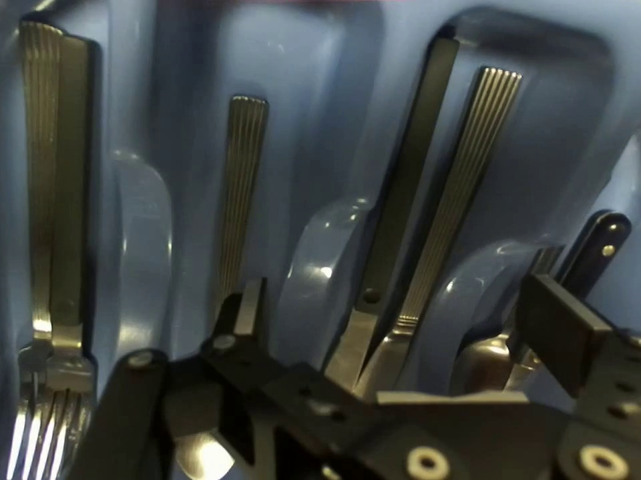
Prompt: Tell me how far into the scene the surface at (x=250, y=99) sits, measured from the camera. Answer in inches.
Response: 6.3in.

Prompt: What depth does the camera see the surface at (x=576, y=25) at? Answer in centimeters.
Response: 12.2cm.

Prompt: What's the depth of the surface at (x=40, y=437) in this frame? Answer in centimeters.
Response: 21.1cm.

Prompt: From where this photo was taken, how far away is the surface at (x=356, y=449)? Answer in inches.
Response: 2.9in.

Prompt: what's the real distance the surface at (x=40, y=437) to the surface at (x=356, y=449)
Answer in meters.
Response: 0.203m.

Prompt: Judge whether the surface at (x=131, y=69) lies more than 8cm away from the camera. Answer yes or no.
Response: Yes.

